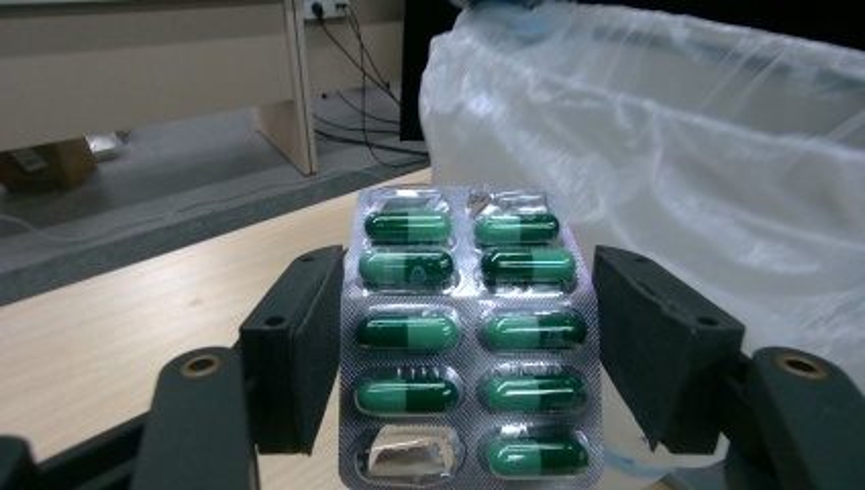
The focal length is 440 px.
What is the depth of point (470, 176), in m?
0.183
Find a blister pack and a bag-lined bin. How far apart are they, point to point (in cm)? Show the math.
Blister pack: at (470, 337), depth: about 8.9 cm
Bag-lined bin: at (662, 154), depth: about 14.4 cm
Offset in the image plane: about 8.3 cm
Depth offset = 14.4 - 8.9 = 5.5 cm
Distance = sqrt(offset in the image plane^2 + depth offset^2) = sqrt(8.3^2 + 5.5^2) = 10.0 cm
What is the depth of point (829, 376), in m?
0.060
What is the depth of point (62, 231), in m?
1.408
